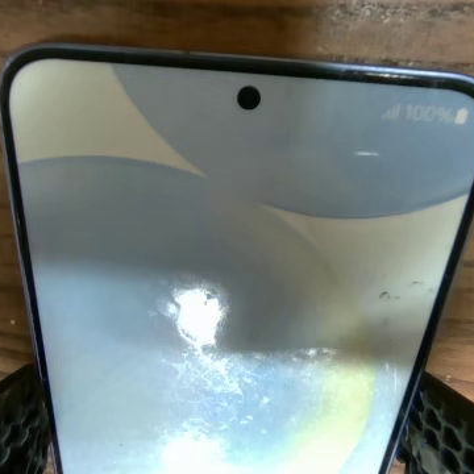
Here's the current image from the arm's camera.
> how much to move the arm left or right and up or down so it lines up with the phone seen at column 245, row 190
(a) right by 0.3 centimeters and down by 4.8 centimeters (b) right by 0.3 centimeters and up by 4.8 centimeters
(b) right by 0.3 centimeters and up by 4.8 centimeters
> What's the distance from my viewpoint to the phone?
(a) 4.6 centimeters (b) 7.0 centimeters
(b) 7.0 centimeters
